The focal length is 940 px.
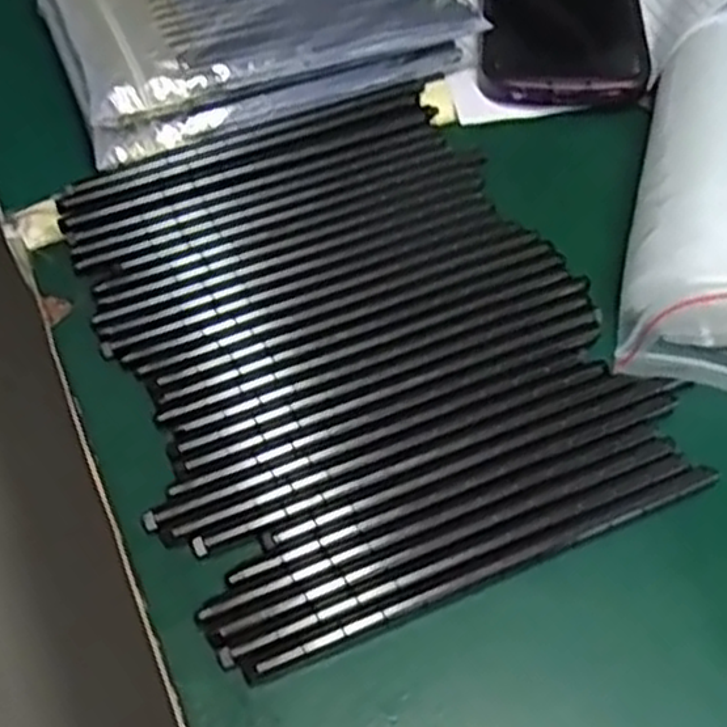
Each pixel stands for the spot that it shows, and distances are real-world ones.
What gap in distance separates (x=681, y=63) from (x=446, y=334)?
187mm

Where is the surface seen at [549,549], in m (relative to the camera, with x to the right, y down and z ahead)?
(0.062, 0.062, 0.312)

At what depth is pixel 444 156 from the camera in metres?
0.440

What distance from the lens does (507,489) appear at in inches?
12.89

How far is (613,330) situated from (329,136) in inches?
6.41

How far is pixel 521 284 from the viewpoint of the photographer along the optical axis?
38.7 cm

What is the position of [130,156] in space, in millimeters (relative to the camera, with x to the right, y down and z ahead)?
(-107, -95, 433)

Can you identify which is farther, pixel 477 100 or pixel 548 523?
pixel 477 100

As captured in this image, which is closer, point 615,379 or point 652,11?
point 615,379

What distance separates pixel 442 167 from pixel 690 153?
0.353 ft

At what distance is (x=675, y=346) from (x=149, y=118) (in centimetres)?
24.7

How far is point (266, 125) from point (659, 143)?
6.94 inches

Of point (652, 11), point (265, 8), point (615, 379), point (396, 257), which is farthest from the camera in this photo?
point (652, 11)

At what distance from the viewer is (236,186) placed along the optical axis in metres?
0.419

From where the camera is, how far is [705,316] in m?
0.362

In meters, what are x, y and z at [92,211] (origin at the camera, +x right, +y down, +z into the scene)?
(-0.120, -0.067, 0.417)

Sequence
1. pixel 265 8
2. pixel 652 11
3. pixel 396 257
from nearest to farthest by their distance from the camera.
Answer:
pixel 396 257 → pixel 265 8 → pixel 652 11

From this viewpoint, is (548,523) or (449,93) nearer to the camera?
(548,523)

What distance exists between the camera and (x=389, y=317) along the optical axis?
37.6 centimetres

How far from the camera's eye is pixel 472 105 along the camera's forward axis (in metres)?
0.469

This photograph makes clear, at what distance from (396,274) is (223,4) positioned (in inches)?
6.29

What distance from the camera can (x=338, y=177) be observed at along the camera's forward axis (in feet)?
1.402

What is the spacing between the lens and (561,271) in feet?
1.282
